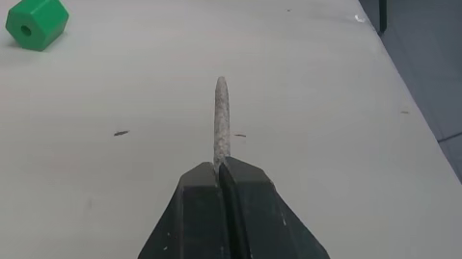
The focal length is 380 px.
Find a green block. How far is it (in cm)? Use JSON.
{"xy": [37, 20], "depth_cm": 24.4}
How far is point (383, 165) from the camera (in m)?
0.184
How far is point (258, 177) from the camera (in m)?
0.079
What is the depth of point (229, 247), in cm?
6.4
